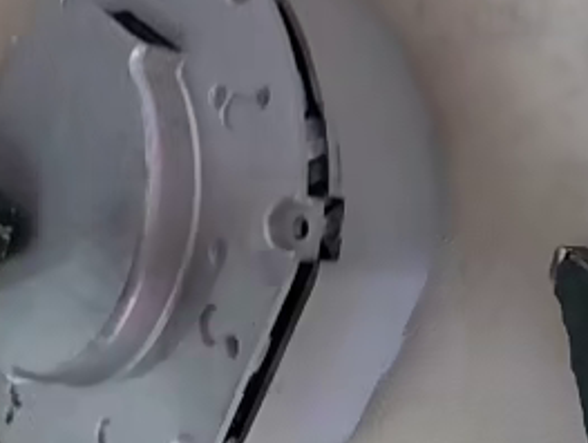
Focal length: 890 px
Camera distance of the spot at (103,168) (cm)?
Looks like 12.6 centimetres.
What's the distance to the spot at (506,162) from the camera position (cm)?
Looks like 13.0 centimetres.
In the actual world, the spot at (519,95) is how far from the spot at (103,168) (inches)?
Straight line: 2.4 inches.
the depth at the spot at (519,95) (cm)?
It's about 12.9 centimetres away.
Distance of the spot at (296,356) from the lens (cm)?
11.4 centimetres from the camera.
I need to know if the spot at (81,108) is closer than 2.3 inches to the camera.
No
